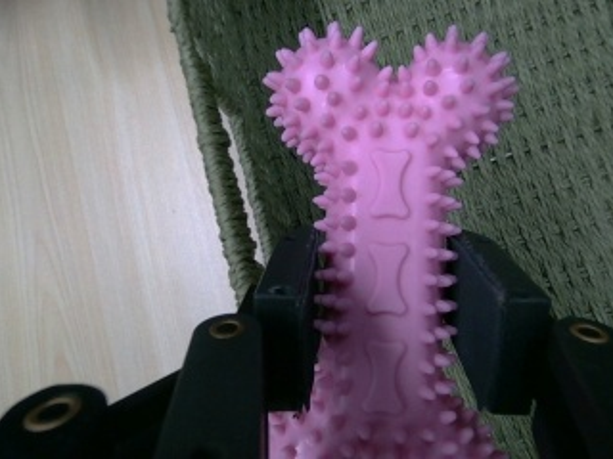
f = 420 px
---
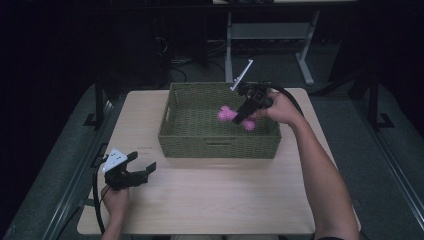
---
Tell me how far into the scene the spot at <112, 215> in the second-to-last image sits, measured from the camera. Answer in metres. 0.293 metres
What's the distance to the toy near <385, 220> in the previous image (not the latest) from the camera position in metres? 0.079 metres
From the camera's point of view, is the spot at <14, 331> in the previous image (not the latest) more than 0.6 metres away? Nope
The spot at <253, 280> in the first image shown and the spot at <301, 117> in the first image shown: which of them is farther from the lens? The spot at <253, 280> in the first image shown
